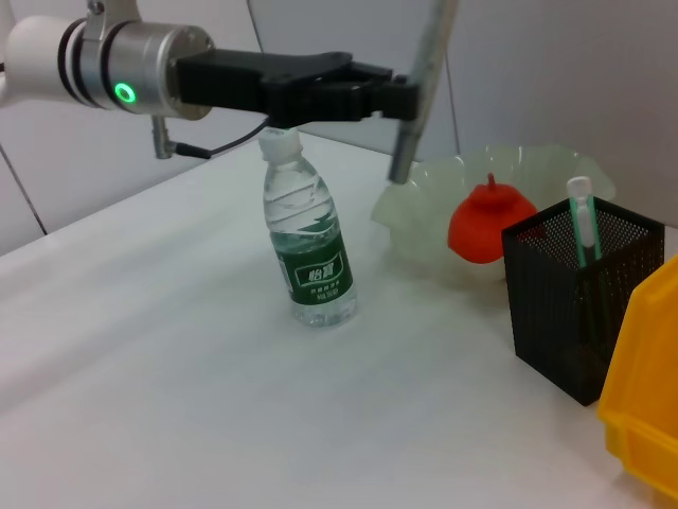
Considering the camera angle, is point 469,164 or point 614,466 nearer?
point 614,466

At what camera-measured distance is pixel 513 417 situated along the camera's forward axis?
0.431 m

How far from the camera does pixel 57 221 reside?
91.1cm

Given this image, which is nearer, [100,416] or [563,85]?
[100,416]

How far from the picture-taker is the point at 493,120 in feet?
2.275

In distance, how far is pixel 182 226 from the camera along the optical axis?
0.822 meters

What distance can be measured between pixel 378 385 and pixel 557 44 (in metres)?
0.350

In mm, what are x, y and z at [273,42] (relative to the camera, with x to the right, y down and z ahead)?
(-108, -319, 966)

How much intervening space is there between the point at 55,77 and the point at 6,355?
327 millimetres

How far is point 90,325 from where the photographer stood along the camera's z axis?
659 mm

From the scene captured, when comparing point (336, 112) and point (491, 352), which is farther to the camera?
point (491, 352)

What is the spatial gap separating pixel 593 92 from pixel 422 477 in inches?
14.91

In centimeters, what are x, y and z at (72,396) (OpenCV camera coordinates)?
(-23.7, 12.1, 56.1)

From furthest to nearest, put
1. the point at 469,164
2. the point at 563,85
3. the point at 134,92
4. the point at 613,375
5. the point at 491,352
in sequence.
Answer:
1. the point at 469,164
2. the point at 563,85
3. the point at 491,352
4. the point at 134,92
5. the point at 613,375

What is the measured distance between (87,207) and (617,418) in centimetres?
79.8

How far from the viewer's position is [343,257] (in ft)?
1.804

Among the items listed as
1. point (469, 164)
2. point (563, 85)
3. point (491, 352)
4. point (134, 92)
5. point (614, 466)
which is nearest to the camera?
point (614, 466)

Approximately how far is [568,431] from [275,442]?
19.8 centimetres

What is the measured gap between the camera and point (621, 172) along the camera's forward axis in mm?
598

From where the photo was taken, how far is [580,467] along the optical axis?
38.7cm

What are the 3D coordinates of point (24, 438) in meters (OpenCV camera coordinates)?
(-0.261, 0.148, 0.526)

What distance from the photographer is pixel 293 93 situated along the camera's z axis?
38.8cm

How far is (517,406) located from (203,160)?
27.88 inches
